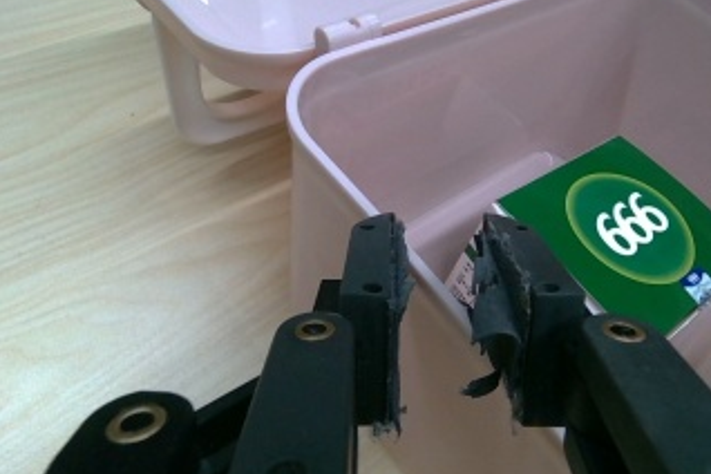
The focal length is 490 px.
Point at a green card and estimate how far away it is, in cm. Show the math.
Pixel: (642, 244)
Opposite edges: (559, 168), (703, 302)
Apparent size = sqrt((703 - 559)^2 + (302 - 168)^2) = 197 px
Actual size ≈ 7.3 cm
Depth = focal length * actual size / apparent size = 490 * 7.3 / 197 = 18.2 cm
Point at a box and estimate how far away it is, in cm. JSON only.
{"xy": [439, 112], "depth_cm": 20.0}
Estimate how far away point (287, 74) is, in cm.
15.9
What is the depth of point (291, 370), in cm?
6.2
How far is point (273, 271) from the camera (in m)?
0.238
